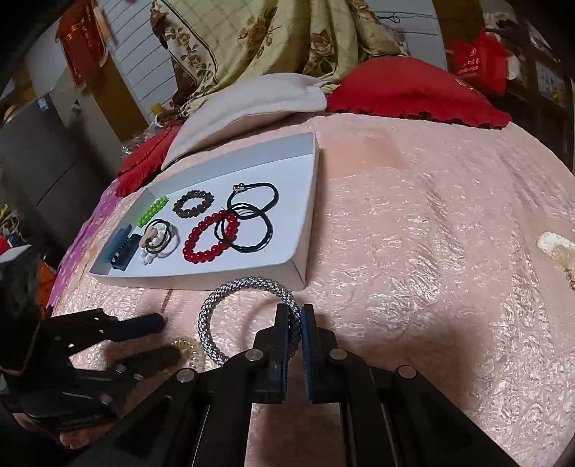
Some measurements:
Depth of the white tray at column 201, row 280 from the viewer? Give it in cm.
16.4 centimeters

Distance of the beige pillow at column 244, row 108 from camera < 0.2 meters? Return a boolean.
False

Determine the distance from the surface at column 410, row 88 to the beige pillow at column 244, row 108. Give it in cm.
32.6 centimeters

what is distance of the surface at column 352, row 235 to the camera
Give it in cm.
16.9 centimeters

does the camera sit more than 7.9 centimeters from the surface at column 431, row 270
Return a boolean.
True

